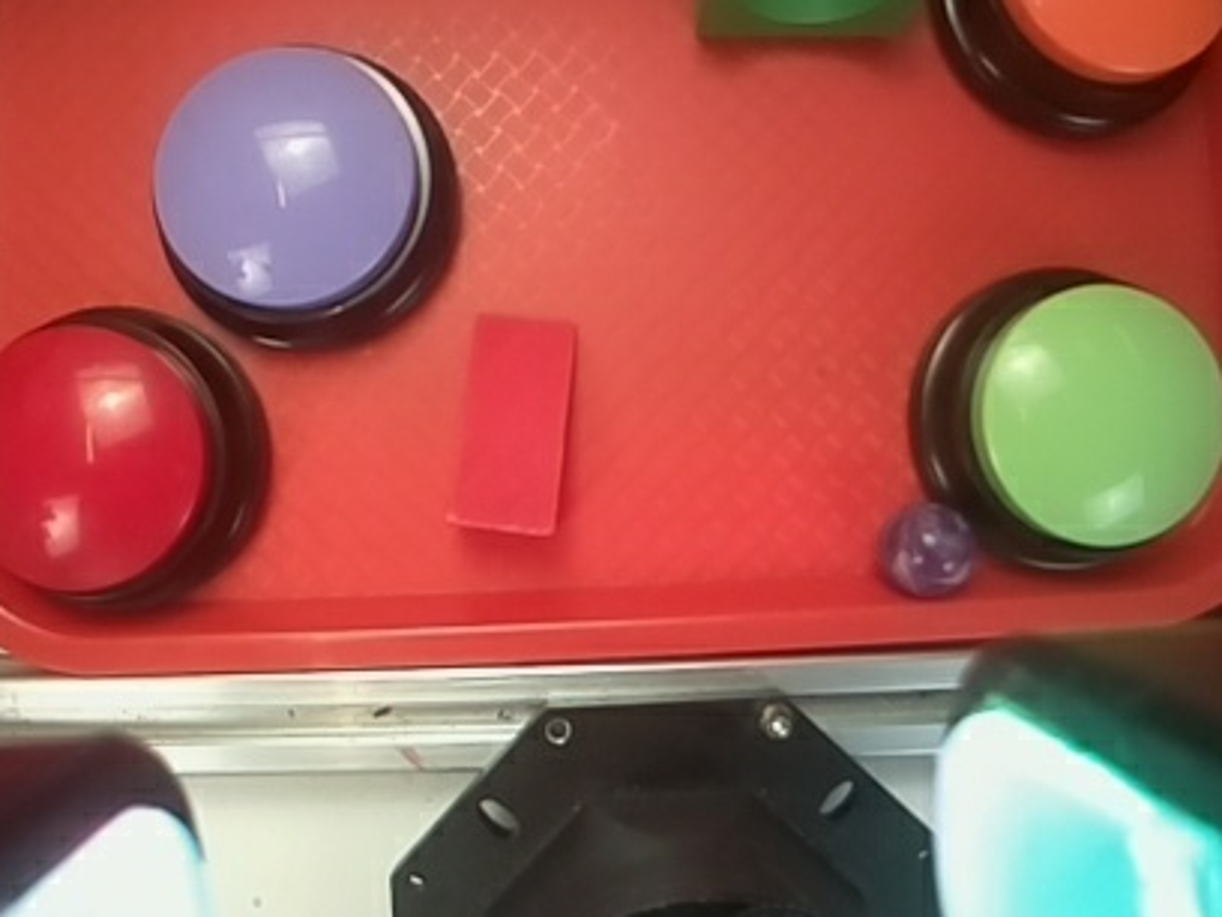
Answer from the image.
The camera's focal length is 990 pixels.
Suppose a pointer is wrongly resting on the lavender button at pixel x=292, y=181 instead of the red button at pixel x=85, y=459. To fix it, should it slide left or right in the picture?
Answer:
left
Which should a helper touch first if told to work through the objects from right to left in this photo, the red button at pixel x=85, y=459 or the green button at pixel x=1103, y=415?
Answer:
the green button
Which side of the red wedge block at pixel x=513, y=421, left or right in the camera view, faces away from the green button at pixel x=1103, y=415?
Answer:
left
Of the lavender button at pixel x=292, y=181 and the red wedge block at pixel x=513, y=421, how many sit further right in the photo than the red wedge block at pixel x=513, y=421: one or none?
Answer:
none
